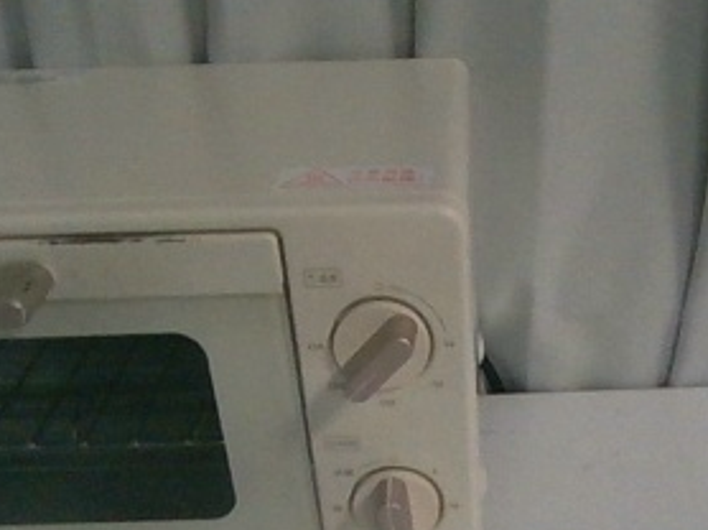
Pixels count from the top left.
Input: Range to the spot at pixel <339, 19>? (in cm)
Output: approx. 51.6cm
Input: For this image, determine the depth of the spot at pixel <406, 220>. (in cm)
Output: approx. 34.1cm
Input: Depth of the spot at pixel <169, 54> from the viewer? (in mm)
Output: approx. 529mm
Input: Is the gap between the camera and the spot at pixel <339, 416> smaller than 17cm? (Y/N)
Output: N
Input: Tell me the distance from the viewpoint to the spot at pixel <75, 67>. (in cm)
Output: approx. 53.4cm
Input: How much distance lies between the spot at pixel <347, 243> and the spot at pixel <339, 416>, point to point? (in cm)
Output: approx. 7.0cm
